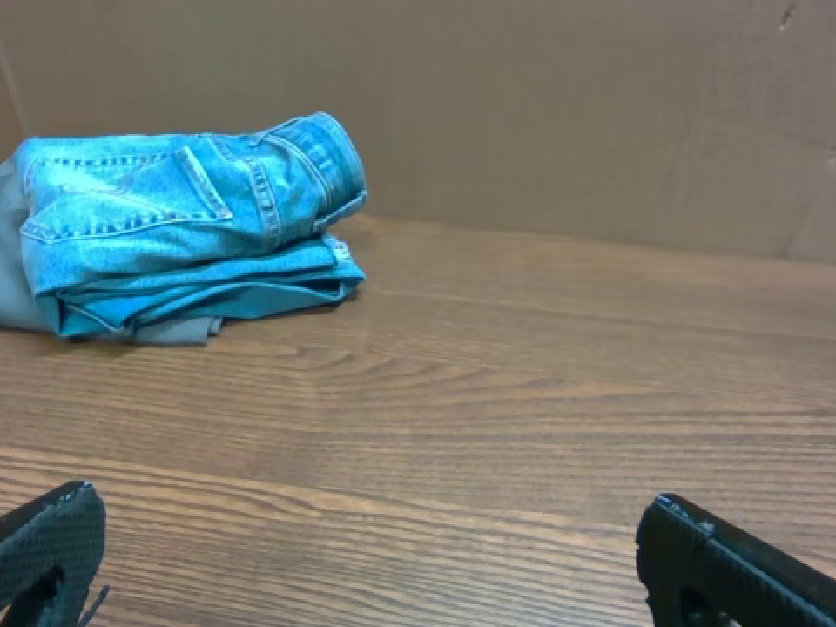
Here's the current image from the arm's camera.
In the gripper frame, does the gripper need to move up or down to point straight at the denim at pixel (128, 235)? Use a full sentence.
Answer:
In the gripper's own frame, the vertical direction toward the denim at pixel (128, 235) is down.
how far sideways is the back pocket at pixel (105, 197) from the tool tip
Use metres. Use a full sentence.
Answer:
Lining my fingers up with the back pocket at pixel (105, 197) takes a sideways move of 0.190 m to the left.
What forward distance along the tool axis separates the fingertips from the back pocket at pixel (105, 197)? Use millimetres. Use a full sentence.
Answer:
To be level with the back pocket at pixel (105, 197), the gripper must still advance 318 mm.
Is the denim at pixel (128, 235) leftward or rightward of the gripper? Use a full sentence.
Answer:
For alignment with the denim at pixel (128, 235), the direction of travel is left.
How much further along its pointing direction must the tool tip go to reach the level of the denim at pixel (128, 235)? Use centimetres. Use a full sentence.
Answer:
Only counting the approach direction, the denim at pixel (128, 235) is forward of the fingertip plane by 28.7 cm.
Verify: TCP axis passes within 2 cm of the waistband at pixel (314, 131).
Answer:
No
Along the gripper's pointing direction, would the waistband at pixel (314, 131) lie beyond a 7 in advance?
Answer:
Yes
